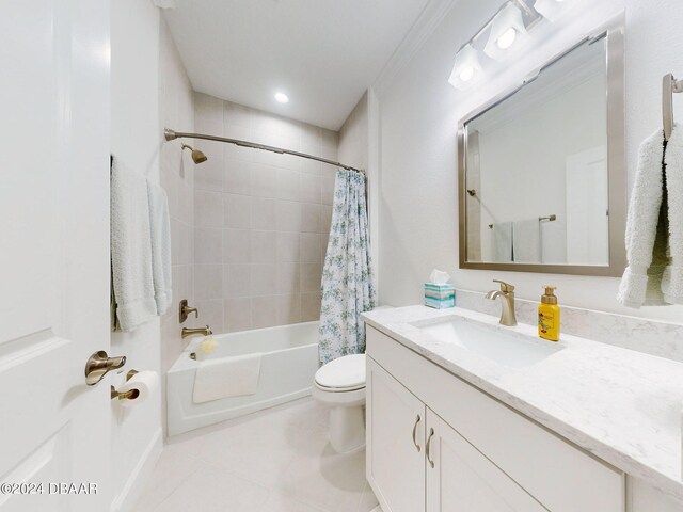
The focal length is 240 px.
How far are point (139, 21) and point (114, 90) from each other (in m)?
0.51

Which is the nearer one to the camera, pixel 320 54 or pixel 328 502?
pixel 328 502

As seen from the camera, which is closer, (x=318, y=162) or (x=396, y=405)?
(x=396, y=405)

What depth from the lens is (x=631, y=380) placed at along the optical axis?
0.48m

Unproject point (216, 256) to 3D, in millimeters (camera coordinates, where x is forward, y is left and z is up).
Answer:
(2035, 1082, -5)

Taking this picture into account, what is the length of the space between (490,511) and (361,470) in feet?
3.05

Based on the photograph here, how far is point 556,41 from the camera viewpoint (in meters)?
0.82

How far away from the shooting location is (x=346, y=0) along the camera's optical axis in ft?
4.07

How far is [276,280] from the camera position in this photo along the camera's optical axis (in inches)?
90.4

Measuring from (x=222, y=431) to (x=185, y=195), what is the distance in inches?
64.4

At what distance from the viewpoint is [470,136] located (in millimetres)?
1140

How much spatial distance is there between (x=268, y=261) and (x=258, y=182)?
0.74 m

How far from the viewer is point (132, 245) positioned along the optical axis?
892 mm

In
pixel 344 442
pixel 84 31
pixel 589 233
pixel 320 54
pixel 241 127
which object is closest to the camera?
pixel 84 31

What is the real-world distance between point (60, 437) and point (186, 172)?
5.96ft

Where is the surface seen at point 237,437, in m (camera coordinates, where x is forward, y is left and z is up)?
(1.44, 0.63, -1.11)

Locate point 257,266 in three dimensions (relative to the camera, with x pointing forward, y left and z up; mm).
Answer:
(2211, 785, -95)

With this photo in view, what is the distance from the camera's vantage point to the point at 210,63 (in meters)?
1.67

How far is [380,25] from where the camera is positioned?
1.37 metres

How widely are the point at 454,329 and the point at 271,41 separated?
1.96 meters

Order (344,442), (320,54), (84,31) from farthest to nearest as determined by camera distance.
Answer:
(320,54), (344,442), (84,31)

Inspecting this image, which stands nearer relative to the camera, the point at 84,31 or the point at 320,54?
the point at 84,31

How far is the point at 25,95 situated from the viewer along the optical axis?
14.4 inches
